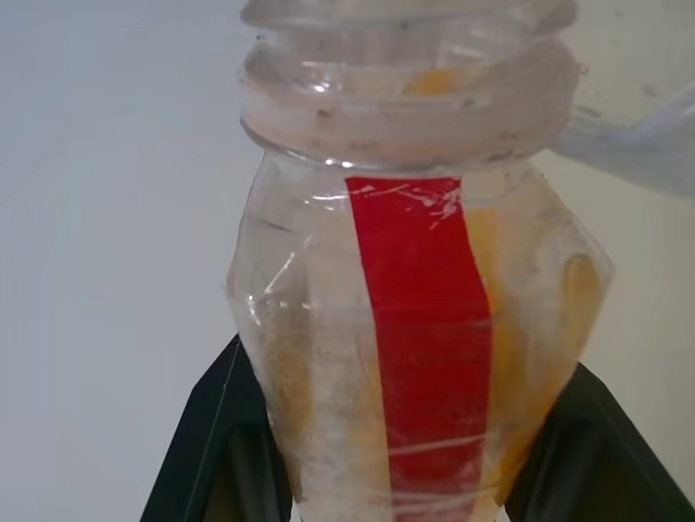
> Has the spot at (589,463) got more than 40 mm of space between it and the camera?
Yes.
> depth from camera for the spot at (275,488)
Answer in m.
~0.068 m.
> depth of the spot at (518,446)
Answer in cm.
~6.5 cm.
